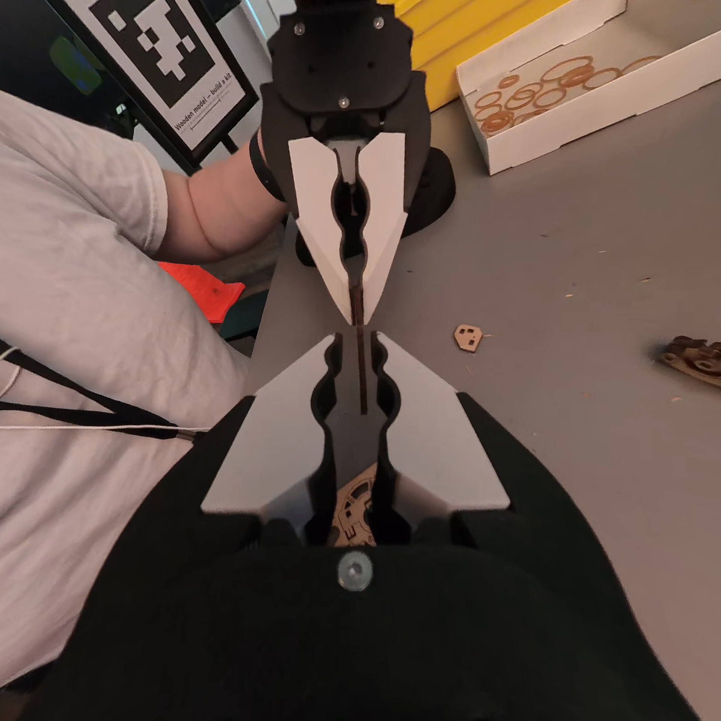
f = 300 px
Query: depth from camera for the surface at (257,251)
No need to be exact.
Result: 206 centimeters.
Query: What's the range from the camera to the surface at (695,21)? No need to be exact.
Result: 24 centimeters.
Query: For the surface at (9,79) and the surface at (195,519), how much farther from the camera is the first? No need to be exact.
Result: 95 centimeters.
